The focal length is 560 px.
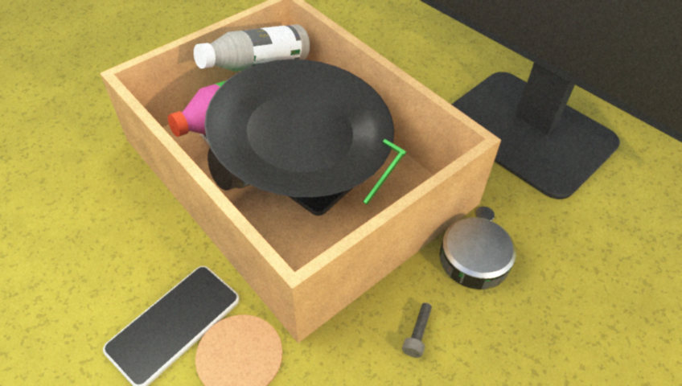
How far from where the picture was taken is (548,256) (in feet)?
2.23

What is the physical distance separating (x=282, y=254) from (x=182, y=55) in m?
0.31

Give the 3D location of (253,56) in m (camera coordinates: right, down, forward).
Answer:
(-0.115, -0.179, 0.731)

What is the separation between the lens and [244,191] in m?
0.73

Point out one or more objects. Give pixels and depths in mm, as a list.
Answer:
- coaster (239, 353): 594 mm
- plate (299, 128): 685 mm
- coin (485, 213): 719 mm
- hex key (388, 171): 648 mm

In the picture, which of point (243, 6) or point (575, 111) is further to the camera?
point (243, 6)

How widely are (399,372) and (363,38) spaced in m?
0.59

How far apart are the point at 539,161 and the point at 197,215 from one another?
463 mm

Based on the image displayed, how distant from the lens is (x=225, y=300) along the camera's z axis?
2.063 ft

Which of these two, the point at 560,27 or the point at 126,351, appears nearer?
the point at 126,351

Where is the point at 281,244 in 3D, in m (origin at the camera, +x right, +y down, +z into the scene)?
(-0.073, 0.063, 0.684)

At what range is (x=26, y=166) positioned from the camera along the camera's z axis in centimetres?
76.1

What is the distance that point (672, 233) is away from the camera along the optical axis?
706 millimetres

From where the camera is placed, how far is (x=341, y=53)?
78.2cm

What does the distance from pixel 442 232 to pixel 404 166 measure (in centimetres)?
11.6

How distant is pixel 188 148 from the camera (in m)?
0.78

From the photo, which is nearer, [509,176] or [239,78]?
[239,78]

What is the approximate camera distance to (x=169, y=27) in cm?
96.6
